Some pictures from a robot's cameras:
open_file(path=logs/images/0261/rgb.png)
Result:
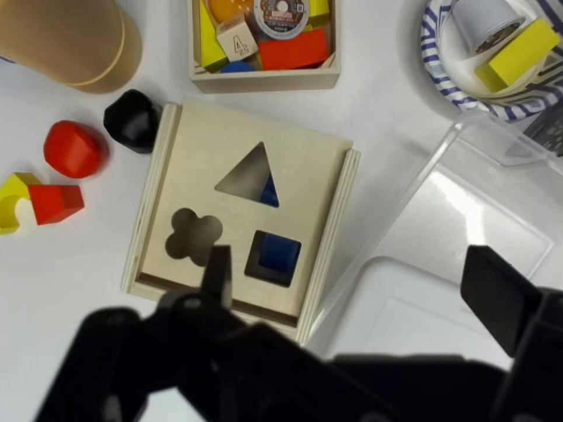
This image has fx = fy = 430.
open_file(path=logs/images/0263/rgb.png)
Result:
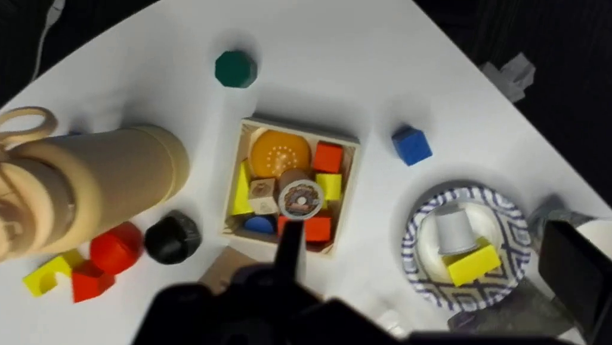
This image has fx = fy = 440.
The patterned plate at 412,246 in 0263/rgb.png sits 510 mm from the camera.
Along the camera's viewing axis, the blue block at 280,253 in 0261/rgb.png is 314 mm out.
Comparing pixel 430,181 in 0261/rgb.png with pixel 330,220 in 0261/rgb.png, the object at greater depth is pixel 430,181 in 0261/rgb.png.
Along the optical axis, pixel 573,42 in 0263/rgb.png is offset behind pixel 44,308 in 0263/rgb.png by 656 mm.
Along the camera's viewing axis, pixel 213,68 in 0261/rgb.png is 407 mm out.
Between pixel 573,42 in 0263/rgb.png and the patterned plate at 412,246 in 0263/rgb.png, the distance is 1091 mm.
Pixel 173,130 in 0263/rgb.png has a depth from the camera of 540 mm.
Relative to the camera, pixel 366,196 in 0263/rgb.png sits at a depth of 535 mm.
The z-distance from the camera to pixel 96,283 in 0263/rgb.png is 538 mm.
